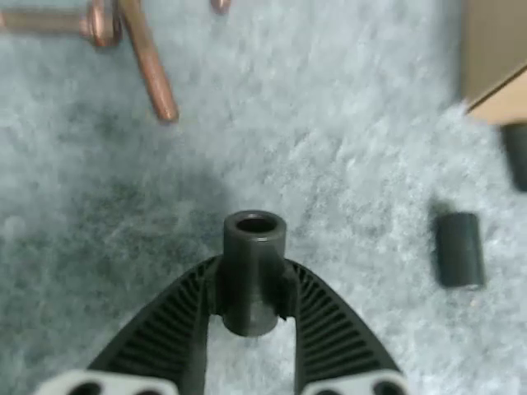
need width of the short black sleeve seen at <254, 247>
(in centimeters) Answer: 2.3 centimeters.
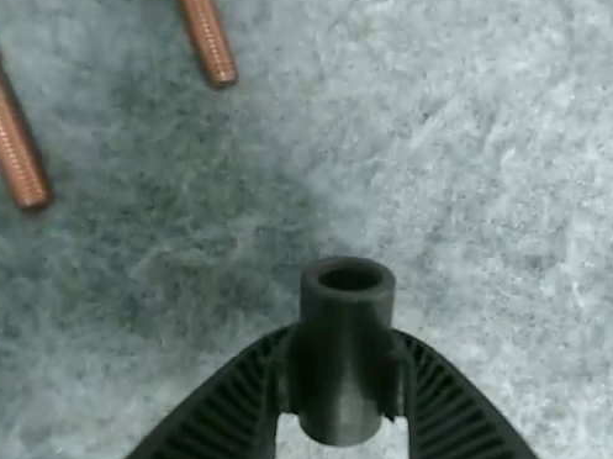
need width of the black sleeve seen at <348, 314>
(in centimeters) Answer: 2.2 centimeters.
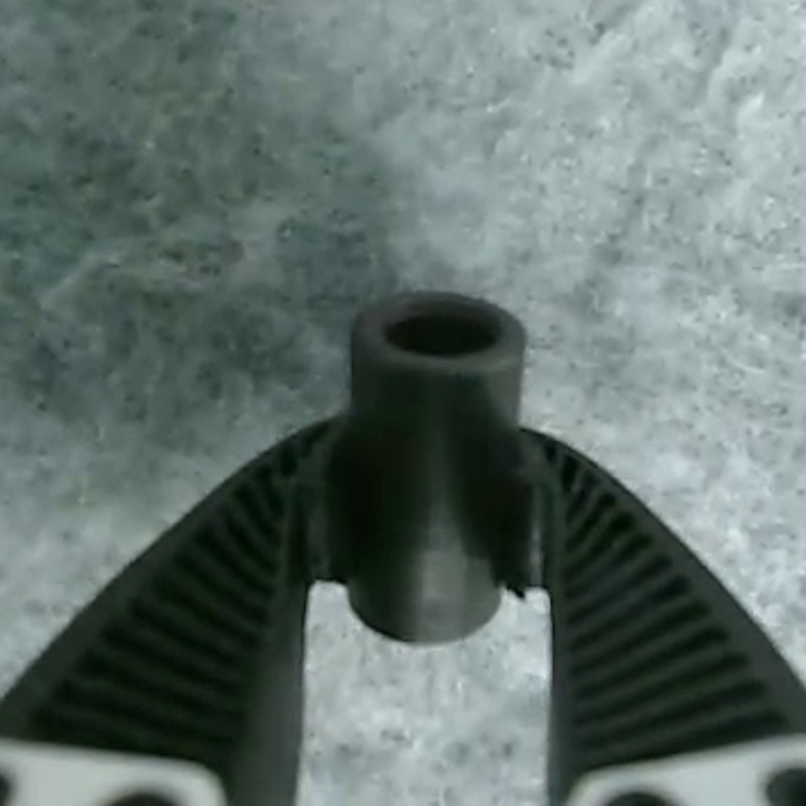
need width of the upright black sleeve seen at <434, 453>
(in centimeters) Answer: 2.3 centimeters.
